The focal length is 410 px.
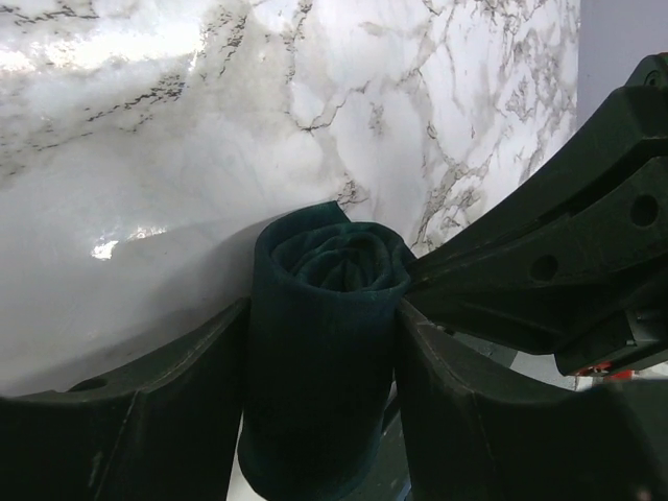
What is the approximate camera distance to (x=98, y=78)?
10.6cm

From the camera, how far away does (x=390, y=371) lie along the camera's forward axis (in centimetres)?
13.9

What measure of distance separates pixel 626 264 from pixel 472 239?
53mm

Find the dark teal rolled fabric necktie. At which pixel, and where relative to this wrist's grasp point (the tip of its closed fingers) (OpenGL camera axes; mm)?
(325, 401), offset (3, -25, 26)

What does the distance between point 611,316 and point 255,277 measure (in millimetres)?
119

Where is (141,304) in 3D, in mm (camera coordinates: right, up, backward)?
(-59, -15, -122)

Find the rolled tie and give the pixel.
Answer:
(314, 419)

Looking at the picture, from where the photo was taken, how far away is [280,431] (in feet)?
0.419

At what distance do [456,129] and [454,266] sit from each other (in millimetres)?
162

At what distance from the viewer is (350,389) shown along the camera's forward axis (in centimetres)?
12.4

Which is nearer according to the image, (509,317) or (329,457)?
(329,457)

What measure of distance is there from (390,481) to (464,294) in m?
0.170

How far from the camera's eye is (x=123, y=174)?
0.114 meters

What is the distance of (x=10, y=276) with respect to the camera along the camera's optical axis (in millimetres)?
96

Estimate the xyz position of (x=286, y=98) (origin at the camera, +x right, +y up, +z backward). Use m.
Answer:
(-0.019, 0.061, -0.158)

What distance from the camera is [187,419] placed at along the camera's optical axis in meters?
0.085

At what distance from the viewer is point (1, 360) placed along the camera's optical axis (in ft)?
0.318

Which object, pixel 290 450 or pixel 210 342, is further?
pixel 290 450

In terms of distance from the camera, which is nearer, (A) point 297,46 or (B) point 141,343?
(B) point 141,343
